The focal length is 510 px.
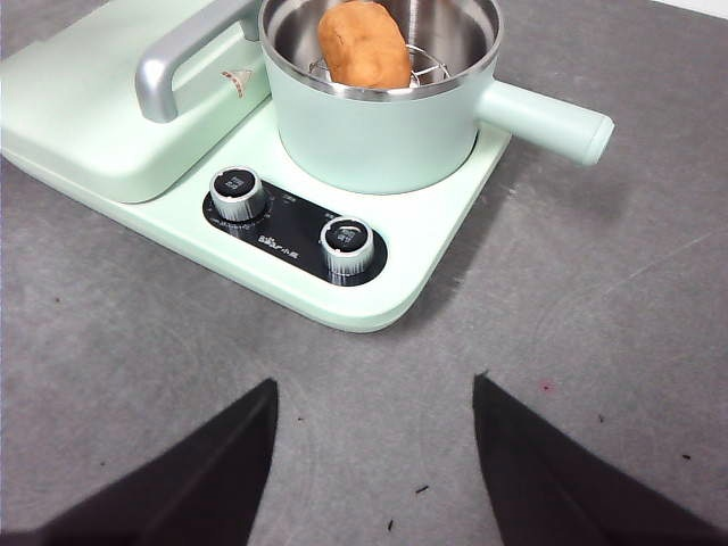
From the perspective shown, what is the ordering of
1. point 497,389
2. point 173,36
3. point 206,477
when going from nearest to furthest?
point 206,477 → point 497,389 → point 173,36

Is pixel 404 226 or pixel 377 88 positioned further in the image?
pixel 404 226

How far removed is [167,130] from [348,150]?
4.91 inches

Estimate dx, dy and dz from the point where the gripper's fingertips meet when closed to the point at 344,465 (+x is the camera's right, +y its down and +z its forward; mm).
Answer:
(-18, 88, 187)

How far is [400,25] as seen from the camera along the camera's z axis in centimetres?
39.4

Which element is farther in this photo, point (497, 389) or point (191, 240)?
point (191, 240)

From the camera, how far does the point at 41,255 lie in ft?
1.296

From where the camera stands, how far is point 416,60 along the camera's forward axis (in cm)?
39.7

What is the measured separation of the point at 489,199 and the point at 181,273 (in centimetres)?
25.6

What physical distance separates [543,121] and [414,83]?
0.383ft

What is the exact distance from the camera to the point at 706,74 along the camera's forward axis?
53.8cm

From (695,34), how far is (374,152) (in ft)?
1.582

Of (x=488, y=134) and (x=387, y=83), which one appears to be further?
(x=488, y=134)

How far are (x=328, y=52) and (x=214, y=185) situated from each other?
0.118 meters

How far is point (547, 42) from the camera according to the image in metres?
0.566

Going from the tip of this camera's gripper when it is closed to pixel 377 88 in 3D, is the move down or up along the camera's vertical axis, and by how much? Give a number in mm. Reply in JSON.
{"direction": "up", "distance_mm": 134}

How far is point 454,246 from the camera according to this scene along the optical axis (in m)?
0.406

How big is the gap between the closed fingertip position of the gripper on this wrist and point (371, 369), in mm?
226

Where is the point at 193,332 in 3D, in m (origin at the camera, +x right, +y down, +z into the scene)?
(-0.125, 0.043, 0.359)

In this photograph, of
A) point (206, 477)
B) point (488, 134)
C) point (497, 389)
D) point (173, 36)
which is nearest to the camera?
point (206, 477)

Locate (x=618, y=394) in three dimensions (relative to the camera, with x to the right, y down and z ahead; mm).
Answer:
(161, 81, 338)

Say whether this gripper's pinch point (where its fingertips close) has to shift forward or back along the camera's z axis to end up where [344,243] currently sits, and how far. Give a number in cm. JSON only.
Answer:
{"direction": "forward", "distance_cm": 19.1}

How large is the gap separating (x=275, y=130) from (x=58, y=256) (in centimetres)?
19.2

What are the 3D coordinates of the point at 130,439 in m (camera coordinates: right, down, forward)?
(-0.149, 0.103, 0.317)

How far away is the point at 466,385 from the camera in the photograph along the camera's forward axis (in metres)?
0.341

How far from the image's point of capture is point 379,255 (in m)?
0.329

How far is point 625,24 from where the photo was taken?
58.9 cm
